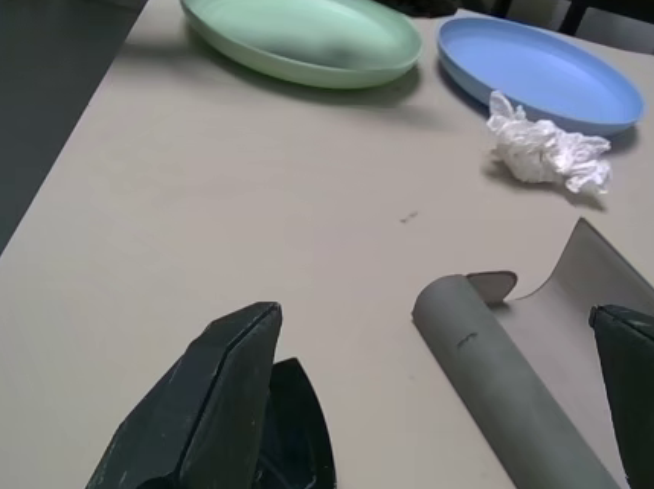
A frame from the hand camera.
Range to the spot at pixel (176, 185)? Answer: ~31 cm.
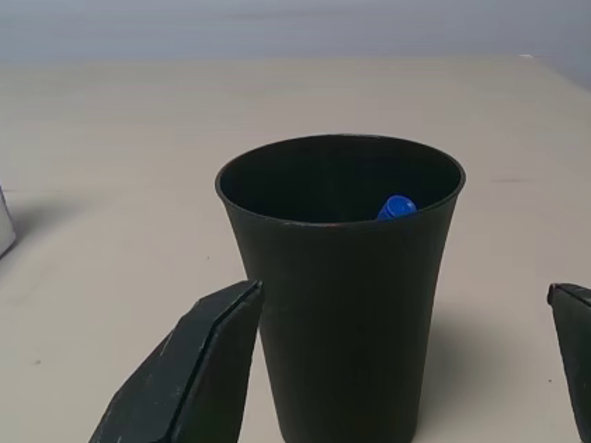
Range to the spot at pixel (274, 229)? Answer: ~16 cm.
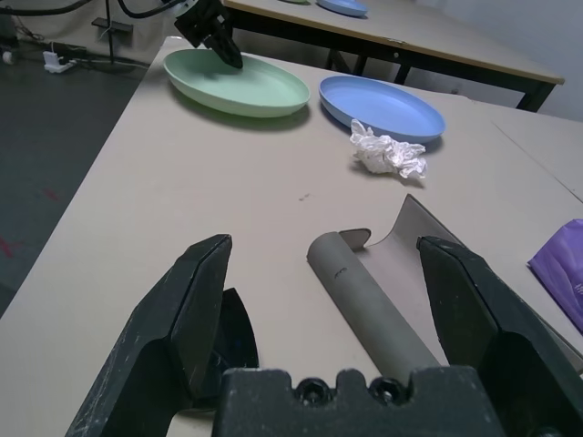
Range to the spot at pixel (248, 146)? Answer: ~38 cm.
